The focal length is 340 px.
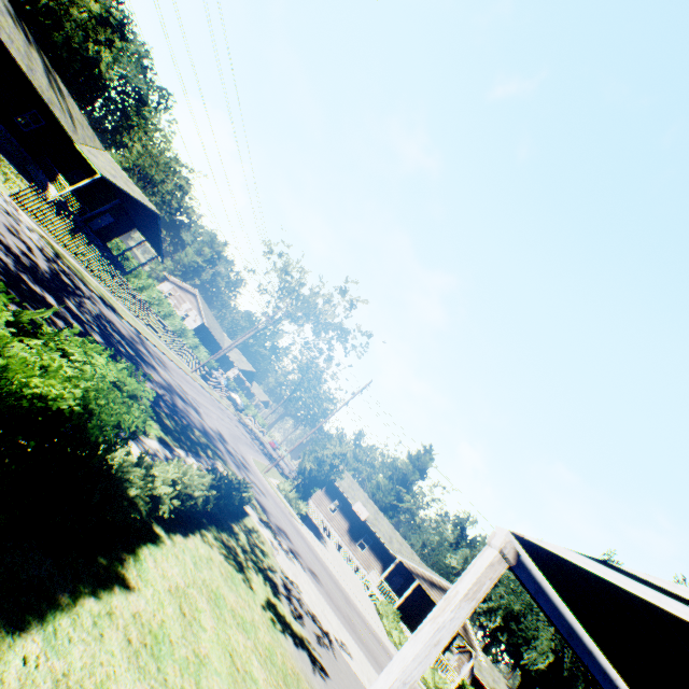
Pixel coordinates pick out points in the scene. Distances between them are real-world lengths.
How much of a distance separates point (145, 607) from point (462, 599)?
4317 mm

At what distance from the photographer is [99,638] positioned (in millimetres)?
3809

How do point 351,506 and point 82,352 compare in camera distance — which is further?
point 351,506

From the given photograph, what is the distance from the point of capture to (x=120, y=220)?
36000mm

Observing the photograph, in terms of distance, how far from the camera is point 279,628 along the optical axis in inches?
335

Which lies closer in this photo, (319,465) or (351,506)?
(319,465)

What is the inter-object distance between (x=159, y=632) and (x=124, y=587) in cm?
79

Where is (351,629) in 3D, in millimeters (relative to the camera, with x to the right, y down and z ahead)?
(322, 13115, 15867)

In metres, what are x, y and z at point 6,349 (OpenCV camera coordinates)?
(-2.76, 0.04, 2.82)

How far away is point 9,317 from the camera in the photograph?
283 centimetres

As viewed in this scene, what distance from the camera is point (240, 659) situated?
601cm

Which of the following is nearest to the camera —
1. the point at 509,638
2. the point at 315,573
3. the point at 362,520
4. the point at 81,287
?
the point at 81,287

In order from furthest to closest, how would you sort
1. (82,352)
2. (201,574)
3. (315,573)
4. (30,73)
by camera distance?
(30,73) → (315,573) → (201,574) → (82,352)

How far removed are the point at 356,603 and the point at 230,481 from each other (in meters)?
18.4

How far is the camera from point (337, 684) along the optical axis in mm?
9359

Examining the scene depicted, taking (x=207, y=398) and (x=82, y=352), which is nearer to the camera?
(x=82, y=352)

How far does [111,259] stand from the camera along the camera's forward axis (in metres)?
32.2

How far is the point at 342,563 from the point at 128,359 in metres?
30.3

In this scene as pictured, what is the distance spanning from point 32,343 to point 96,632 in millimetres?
3320

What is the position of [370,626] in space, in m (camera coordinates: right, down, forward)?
(1.66, 17.67, 21.62)

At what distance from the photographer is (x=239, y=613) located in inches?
283

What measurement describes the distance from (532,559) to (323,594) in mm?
14173

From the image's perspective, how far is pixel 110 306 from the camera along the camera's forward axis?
18.9 m
